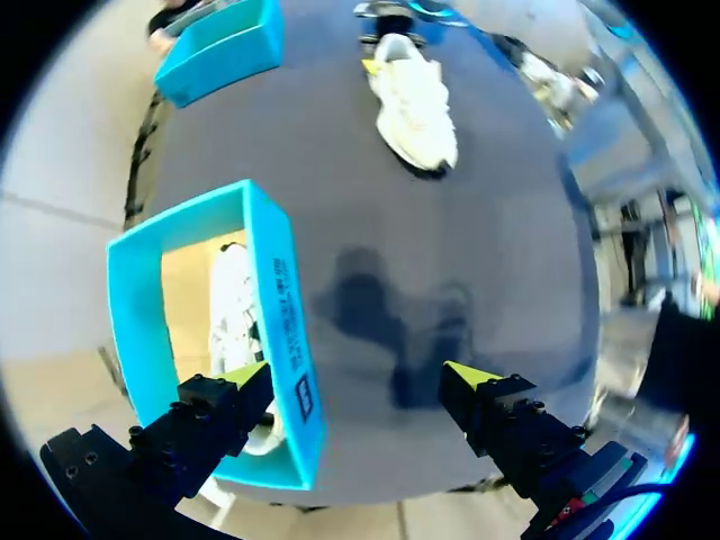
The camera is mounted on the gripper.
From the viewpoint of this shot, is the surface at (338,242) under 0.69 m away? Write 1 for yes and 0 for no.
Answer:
1
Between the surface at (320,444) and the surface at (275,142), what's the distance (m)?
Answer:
Roughly 0.507 m.
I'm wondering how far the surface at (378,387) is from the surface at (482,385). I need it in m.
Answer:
Roughly 0.302 m in a straight line.
